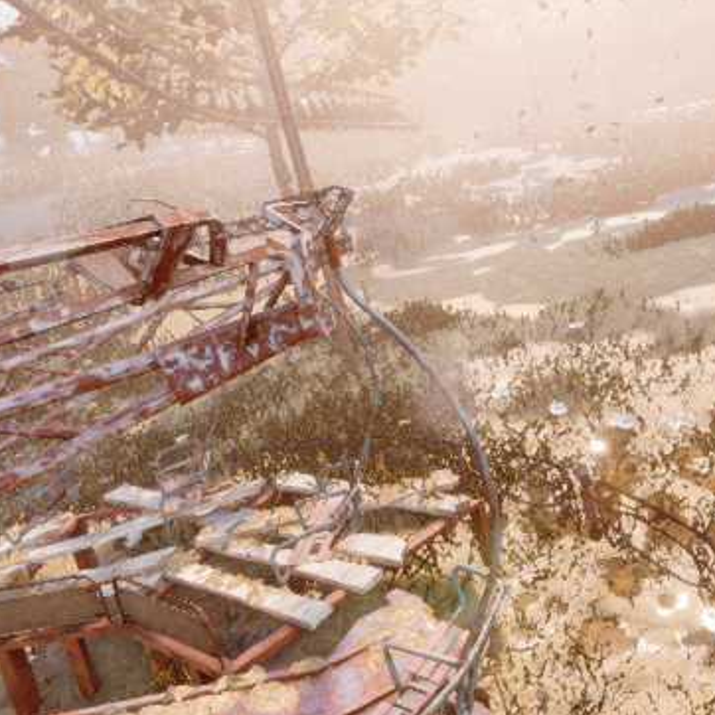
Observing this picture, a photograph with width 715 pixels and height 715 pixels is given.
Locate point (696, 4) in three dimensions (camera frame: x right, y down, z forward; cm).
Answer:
(4050, -4210, 6483)

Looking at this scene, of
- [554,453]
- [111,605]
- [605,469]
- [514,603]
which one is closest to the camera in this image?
[514,603]

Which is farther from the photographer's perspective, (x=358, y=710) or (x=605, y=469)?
(x=605, y=469)

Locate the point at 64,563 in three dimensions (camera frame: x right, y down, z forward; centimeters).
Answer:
(-441, 305, 1144)

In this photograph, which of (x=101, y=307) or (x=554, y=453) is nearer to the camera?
(x=101, y=307)

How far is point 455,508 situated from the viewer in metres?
6.63

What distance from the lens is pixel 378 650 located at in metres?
5.15

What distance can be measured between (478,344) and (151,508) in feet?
21.9

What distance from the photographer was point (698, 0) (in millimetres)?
64235

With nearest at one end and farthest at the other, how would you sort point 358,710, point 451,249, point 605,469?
point 358,710 < point 605,469 < point 451,249

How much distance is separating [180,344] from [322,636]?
5502 millimetres

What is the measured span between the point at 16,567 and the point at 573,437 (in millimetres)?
7023

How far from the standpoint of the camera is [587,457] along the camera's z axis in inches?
325

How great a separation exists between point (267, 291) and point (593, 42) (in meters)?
81.0

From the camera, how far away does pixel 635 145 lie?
3764 cm

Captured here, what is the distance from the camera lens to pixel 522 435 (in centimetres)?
858

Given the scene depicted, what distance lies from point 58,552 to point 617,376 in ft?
25.6

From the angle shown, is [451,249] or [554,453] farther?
[451,249]

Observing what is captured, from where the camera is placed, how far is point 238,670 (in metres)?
5.64

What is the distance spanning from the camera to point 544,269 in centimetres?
1767

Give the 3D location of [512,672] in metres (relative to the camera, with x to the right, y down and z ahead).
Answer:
(1.31, 2.51, 5.52)

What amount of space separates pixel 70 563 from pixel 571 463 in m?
8.02

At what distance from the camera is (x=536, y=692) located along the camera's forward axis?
5.16 metres
